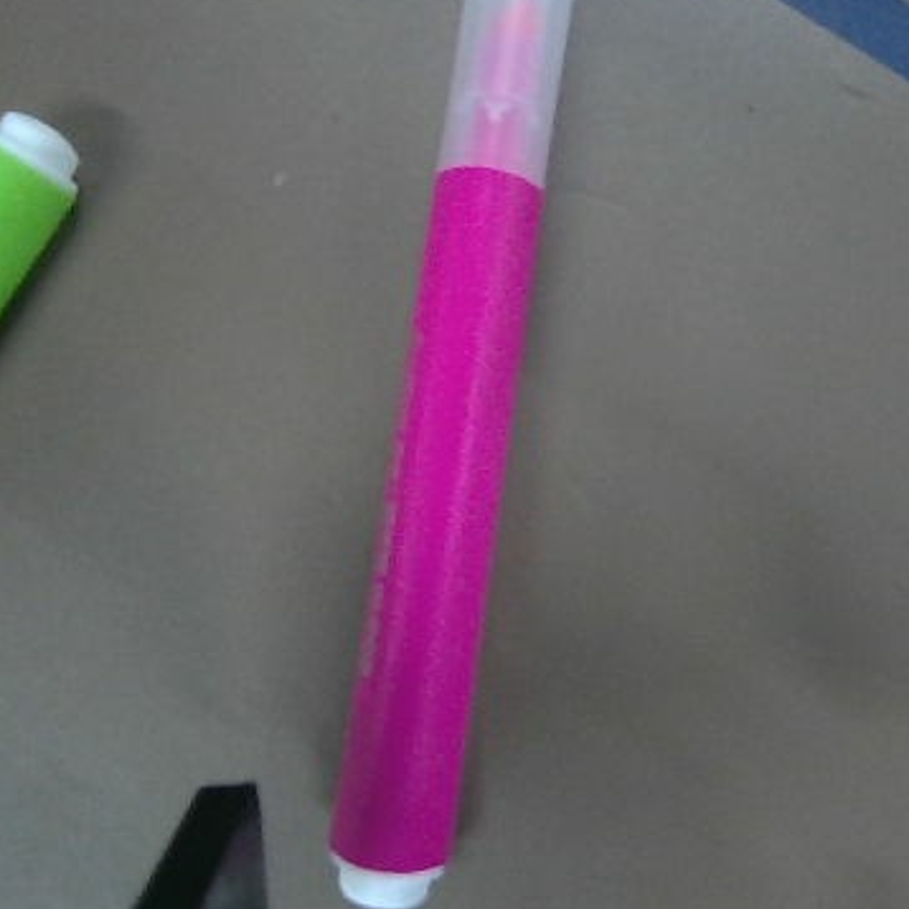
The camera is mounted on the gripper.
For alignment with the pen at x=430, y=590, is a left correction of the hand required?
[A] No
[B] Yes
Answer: [B]
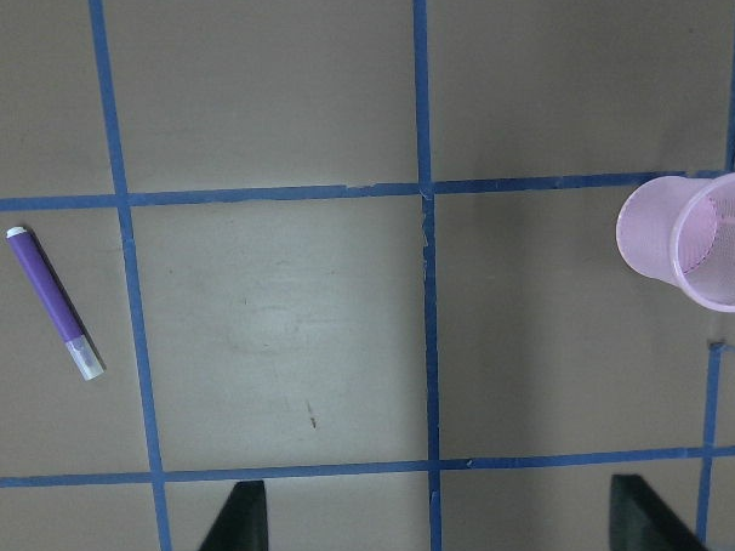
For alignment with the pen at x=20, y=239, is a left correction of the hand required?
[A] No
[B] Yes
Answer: [B]
